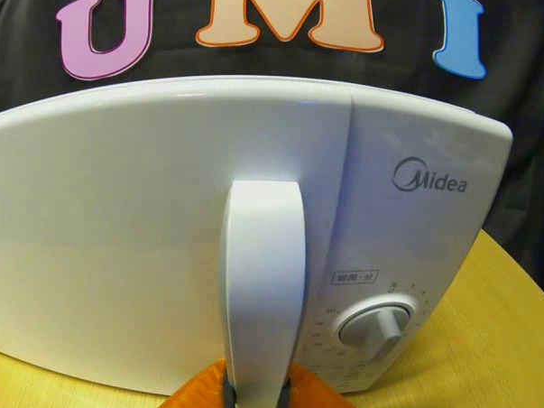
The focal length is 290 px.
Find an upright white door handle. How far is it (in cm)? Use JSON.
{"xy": [264, 272], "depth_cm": 7.2}
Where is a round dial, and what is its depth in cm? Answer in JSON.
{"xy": [374, 328], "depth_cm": 12.1}
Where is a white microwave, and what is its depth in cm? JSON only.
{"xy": [113, 227], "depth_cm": 9.2}
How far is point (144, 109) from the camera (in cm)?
6.8
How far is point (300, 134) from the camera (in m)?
0.07
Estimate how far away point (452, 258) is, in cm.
10.5
